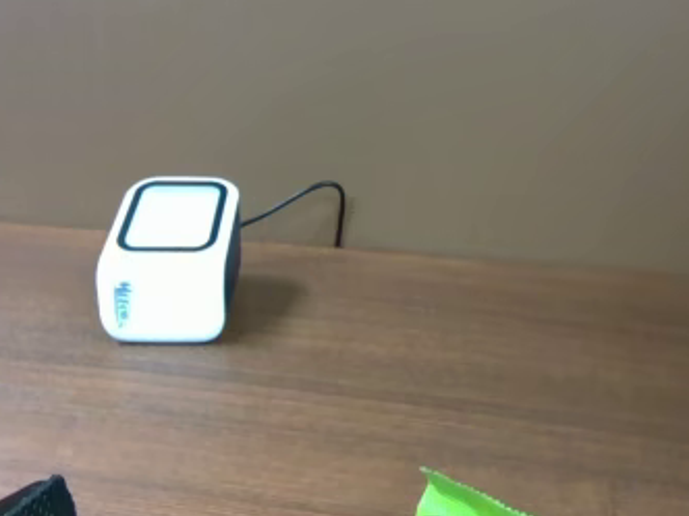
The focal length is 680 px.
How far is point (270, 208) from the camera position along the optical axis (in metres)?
0.66

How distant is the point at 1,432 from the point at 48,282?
20.1cm

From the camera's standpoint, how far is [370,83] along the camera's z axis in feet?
1.92

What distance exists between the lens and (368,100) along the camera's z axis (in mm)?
593

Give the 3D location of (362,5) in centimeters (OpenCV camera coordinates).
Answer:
(1.6, -20.9, 56.0)

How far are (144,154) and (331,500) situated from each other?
0.42 metres

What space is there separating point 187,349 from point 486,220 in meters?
0.29

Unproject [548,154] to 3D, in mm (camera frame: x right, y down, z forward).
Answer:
(180, -91, 578)

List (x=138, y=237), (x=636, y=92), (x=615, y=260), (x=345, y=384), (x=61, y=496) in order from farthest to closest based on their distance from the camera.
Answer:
(x=615, y=260)
(x=636, y=92)
(x=138, y=237)
(x=345, y=384)
(x=61, y=496)

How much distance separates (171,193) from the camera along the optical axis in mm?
534

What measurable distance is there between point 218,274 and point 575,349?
10.30 inches

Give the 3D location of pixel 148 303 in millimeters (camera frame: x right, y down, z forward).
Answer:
(-136, 32, 484)

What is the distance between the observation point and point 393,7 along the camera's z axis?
1.821 feet

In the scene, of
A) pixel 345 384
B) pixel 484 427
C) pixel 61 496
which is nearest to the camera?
pixel 61 496

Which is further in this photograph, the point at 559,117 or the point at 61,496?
the point at 559,117

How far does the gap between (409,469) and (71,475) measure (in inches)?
7.20

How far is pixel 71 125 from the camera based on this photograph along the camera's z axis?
26.16 inches

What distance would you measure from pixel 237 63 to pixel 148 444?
0.35m

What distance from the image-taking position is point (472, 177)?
60.2cm

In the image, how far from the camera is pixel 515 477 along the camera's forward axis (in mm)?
361

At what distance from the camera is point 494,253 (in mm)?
628

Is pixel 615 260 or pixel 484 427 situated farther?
pixel 615 260
